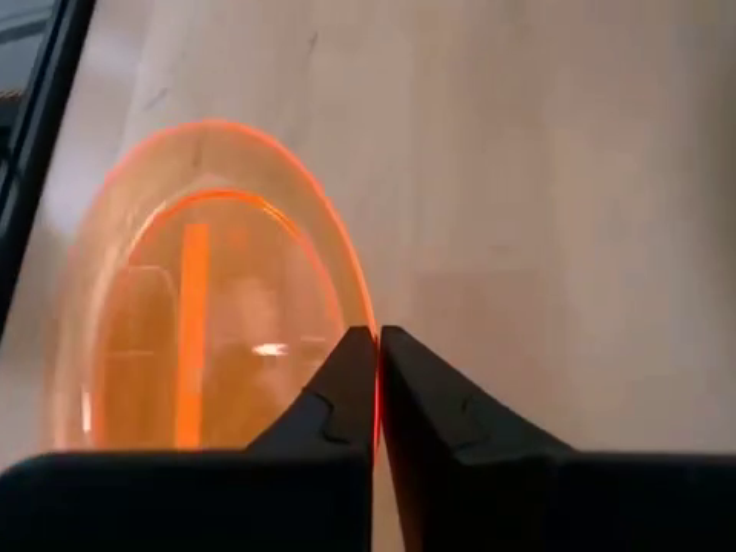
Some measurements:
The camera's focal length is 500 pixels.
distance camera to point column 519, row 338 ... 15 cm.
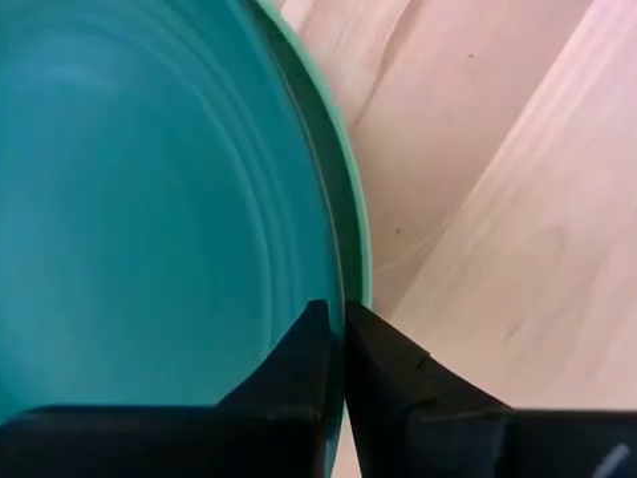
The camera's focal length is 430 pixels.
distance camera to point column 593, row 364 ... 15 cm.
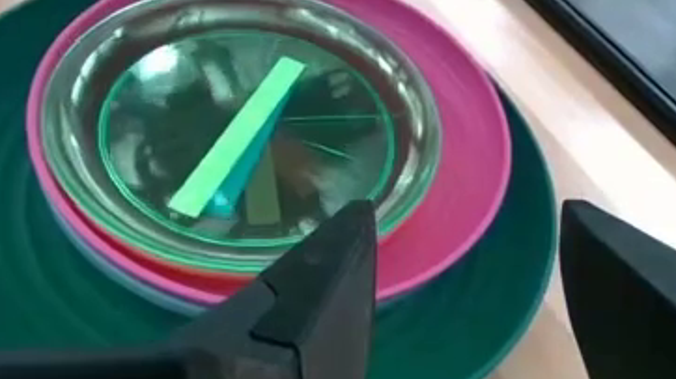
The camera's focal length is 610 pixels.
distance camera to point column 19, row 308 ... 20 cm.
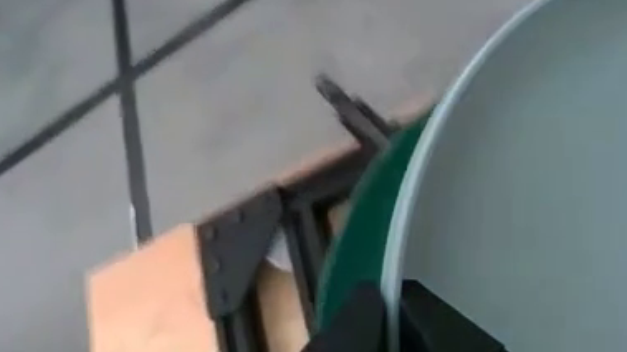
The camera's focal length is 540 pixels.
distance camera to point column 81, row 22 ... 228 cm.
